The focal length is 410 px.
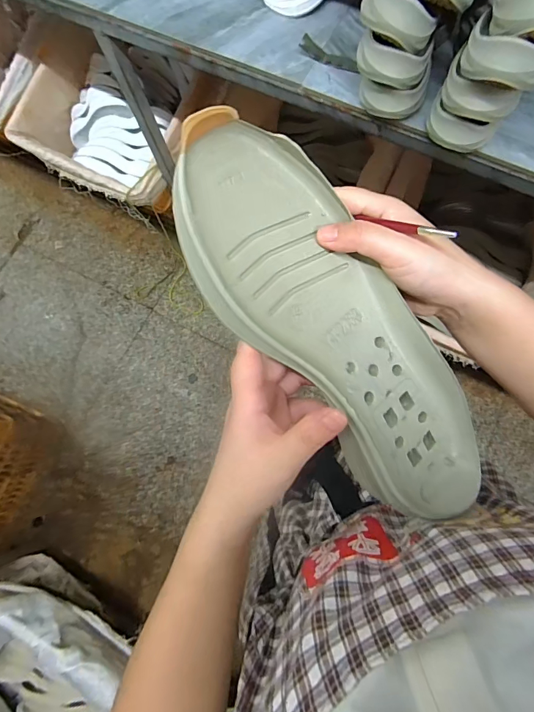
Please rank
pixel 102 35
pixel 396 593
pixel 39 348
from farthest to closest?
pixel 39 348
pixel 102 35
pixel 396 593

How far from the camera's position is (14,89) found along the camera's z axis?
112.1 cm

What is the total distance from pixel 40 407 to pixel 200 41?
126.3 centimetres

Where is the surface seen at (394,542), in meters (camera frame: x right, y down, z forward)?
(0.094, 0.129, 0.317)

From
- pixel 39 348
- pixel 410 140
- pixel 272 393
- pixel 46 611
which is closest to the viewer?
pixel 272 393

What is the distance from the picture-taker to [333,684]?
0.215 meters

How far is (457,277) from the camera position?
24.8 centimetres

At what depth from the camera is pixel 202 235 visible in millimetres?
221

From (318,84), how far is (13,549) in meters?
1.629

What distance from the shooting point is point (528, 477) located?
4.264 feet

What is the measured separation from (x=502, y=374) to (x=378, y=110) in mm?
401

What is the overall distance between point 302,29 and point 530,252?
894mm

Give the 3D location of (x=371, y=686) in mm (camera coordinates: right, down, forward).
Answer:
(47, 139, 201)

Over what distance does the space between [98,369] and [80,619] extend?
0.722 m

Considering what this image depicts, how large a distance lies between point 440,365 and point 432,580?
0.125 meters

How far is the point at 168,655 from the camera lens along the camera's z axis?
1.018 feet

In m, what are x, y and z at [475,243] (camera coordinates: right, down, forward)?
(0.577, -0.323, 1.050)

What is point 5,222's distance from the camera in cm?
172.6

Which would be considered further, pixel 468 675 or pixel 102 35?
pixel 102 35

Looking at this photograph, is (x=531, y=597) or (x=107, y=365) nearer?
(x=531, y=597)

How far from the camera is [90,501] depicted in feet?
4.523

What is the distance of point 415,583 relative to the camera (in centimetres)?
23.8

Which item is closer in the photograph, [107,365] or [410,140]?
[410,140]
